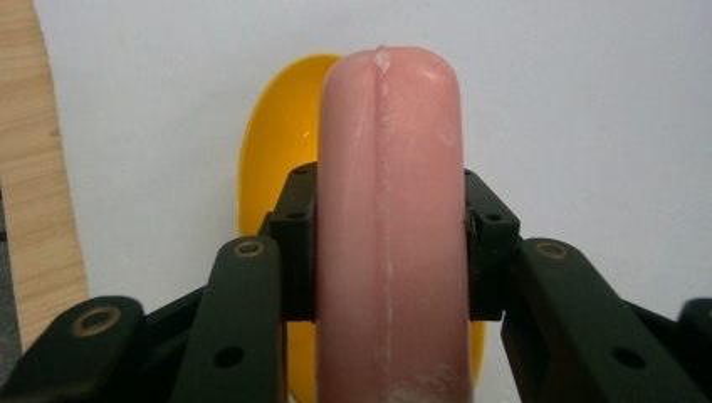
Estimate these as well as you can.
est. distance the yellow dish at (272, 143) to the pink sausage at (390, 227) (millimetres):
70
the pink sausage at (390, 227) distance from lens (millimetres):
76
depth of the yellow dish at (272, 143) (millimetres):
130
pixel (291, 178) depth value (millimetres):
110
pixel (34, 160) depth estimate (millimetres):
183
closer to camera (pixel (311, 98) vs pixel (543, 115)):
pixel (311, 98)
